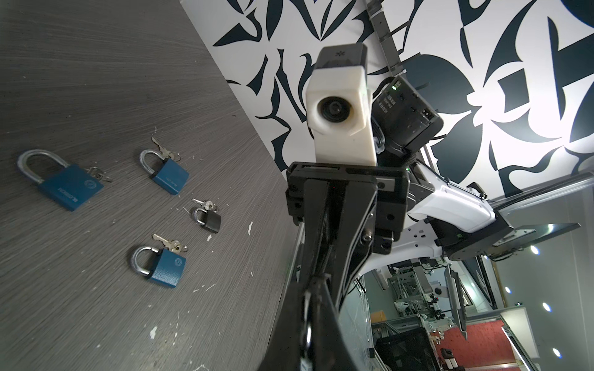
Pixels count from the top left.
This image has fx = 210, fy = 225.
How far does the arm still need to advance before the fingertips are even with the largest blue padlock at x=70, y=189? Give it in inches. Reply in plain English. Moving straight along its axis, the tool tip reaches the level of the largest blue padlock at x=70, y=189 after 5.0 in.
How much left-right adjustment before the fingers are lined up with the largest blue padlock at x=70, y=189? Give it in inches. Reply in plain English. Measured left/right from the fingertips, the largest blue padlock at x=70, y=189 sits 9.4 in to the left.
